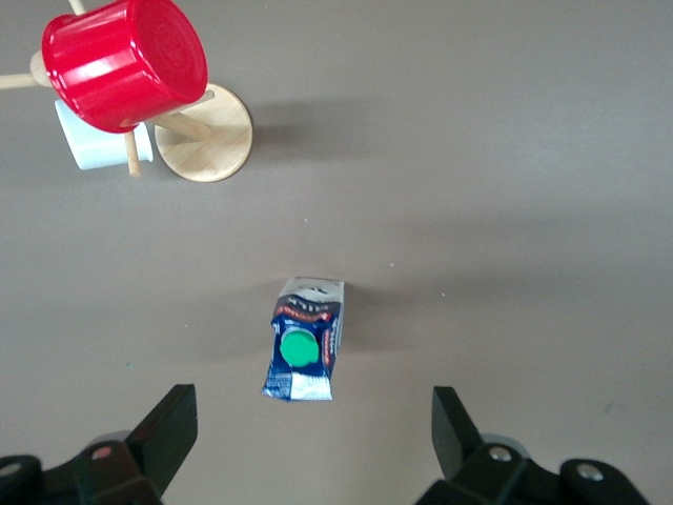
Planning a pinch grasp on the green cap: how wide is it? 3.5 cm
Would you say the green cap or the red cup is farther from the camera? the green cap
